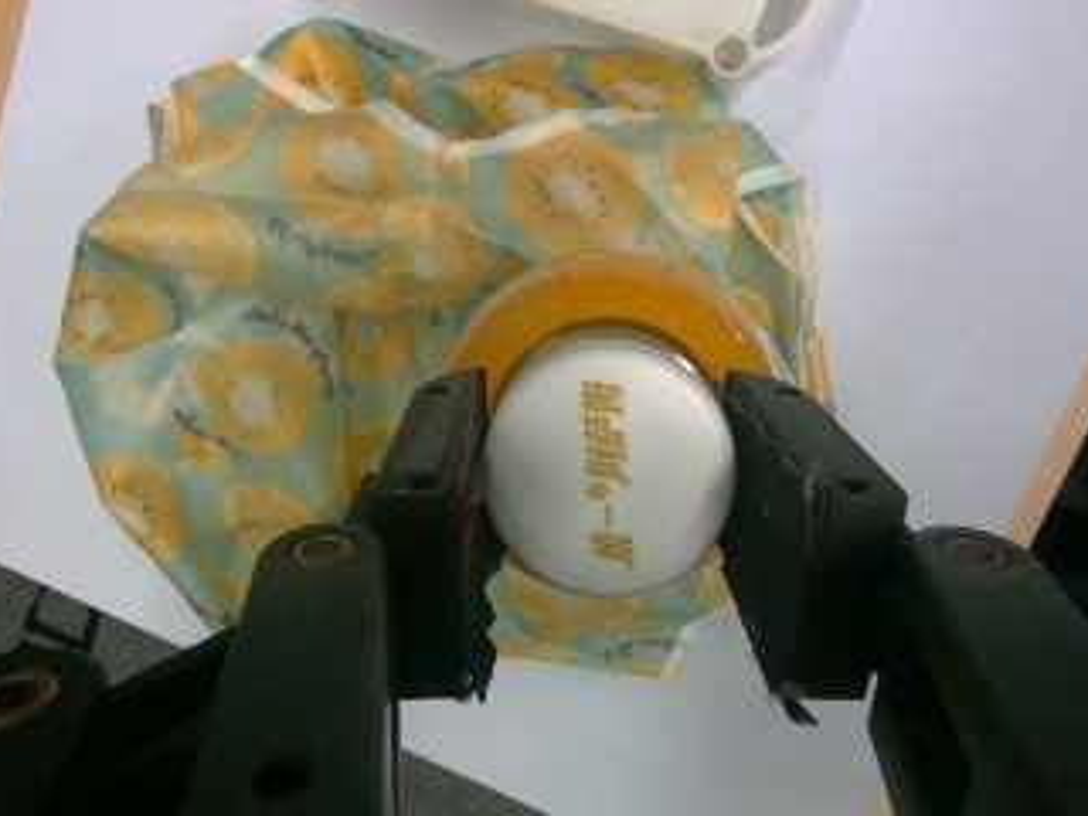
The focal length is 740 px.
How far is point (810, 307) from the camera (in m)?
0.284
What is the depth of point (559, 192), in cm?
24.8
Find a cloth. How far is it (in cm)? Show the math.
Location: (368, 178)
Edges: (69, 398), (758, 136)
Span in the image = √((758 − 69)² + (398 − 136)²) = 737 px
Real span ≈ 26.6 cm
Distance from the camera = focal length × real span ÷ span in the image = 740 × 26.6 ÷ 737 = 26.7 cm
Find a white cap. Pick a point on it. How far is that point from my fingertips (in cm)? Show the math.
Where the fingertips would meet: at (600, 457), depth ≈ 11.4 cm
White cap: at (610, 440), depth ≈ 9.2 cm
Forward = object depth − fingertip depth = 9.2 − 11.4 = -2.2 cm
Right of the fingertips ≈ -0.1 cm
Down from the fingertips ≈ -0.4 cm
Distance = √(forward² + right² + down²) = √((-2.2)² + (-0.1)² + (-0.4)²) = 2.2 cm
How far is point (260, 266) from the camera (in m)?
0.251
